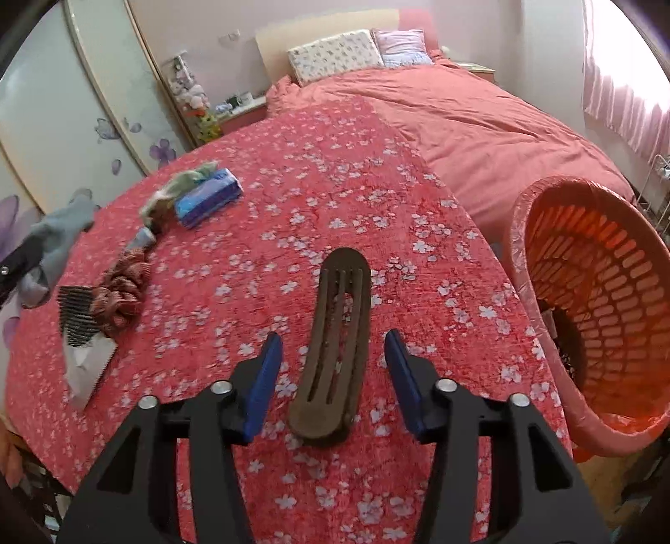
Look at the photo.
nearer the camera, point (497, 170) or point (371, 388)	Point (371, 388).
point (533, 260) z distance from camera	10 inches.
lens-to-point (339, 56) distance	55 inches.
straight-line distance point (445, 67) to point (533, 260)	76 inches.
